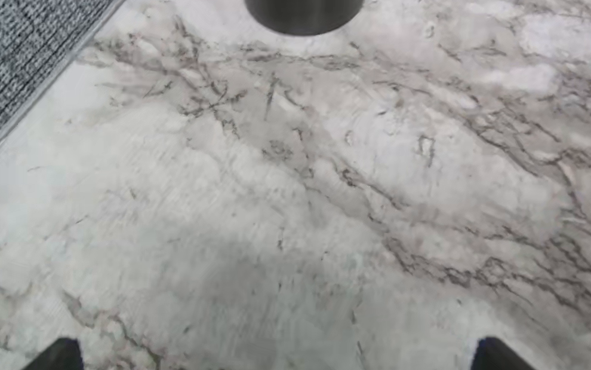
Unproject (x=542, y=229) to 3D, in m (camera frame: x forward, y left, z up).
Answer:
(0.182, -0.104, -0.016)

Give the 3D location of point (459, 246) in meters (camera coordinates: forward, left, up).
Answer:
(0.179, -0.068, -0.023)

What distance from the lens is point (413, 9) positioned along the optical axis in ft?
0.76

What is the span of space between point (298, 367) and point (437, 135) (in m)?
0.12

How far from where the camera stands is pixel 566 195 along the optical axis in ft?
0.62

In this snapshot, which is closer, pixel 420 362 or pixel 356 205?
pixel 420 362

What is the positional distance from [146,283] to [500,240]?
150mm

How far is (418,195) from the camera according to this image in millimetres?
187

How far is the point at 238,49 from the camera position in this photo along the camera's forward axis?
223 millimetres

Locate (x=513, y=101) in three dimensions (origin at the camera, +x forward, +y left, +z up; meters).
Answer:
(0.207, -0.109, 0.041)

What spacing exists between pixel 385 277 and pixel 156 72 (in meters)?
0.16

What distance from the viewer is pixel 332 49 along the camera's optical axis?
22.1cm

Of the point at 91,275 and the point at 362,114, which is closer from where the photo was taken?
the point at 91,275

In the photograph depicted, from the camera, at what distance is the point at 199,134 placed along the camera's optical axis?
7.88 inches

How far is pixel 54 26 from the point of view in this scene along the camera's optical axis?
0.720 feet

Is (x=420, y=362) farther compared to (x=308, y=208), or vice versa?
(x=308, y=208)

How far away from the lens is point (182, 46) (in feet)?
0.74

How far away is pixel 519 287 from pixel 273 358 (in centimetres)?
10.1

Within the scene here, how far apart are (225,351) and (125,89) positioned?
0.14 m

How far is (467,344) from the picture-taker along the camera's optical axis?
0.16 metres

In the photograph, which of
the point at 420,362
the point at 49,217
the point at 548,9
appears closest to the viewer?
the point at 420,362

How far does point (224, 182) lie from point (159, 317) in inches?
2.37

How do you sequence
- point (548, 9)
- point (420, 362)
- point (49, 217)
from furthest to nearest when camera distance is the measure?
point (548, 9) > point (49, 217) > point (420, 362)
